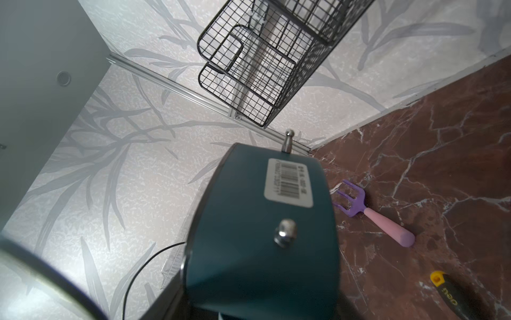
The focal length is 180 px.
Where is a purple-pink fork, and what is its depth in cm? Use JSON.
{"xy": [405, 238], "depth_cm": 29.8}
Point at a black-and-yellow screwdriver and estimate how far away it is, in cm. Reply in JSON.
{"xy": [451, 295], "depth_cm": 22.3}
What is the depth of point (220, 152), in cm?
79.7
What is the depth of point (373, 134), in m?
0.48
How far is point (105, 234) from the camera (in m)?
0.66
